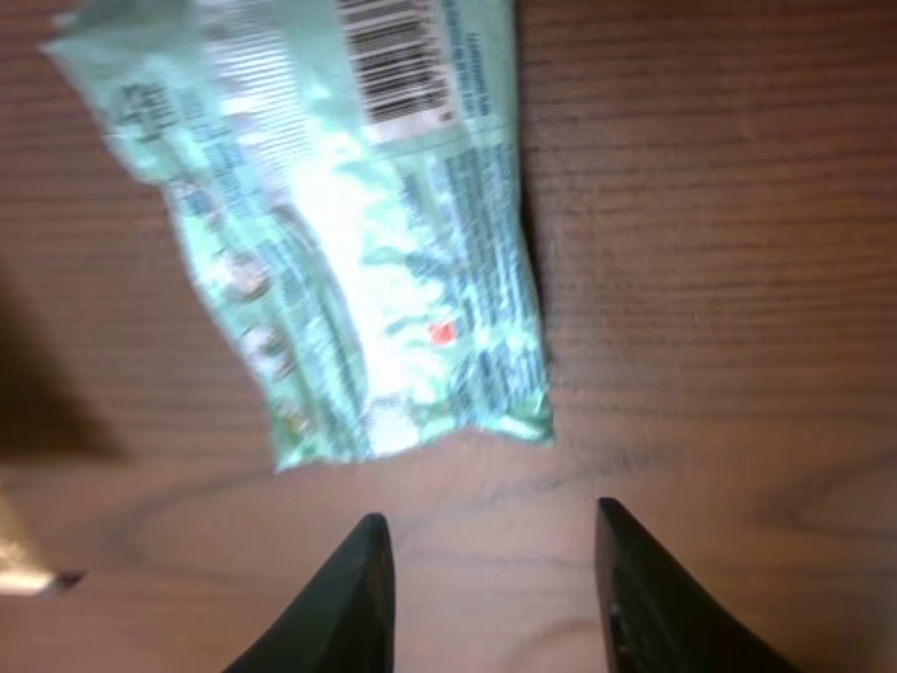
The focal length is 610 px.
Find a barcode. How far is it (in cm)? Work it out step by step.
Pixel: (415, 73)
Edges: (355, 73), (441, 52)
Apparent size = √((441 - 355)² + (73 - 52)²) = 89 px
True size ≈ 1.4 cm
Depth = focal length × true size / apparent size = 610 × 1.4 / 89 = 9.6 cm
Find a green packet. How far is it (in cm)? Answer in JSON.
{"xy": [313, 114], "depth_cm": 10.1}
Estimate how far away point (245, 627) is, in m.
0.253
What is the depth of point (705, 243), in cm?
14.5
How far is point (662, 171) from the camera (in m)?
0.135
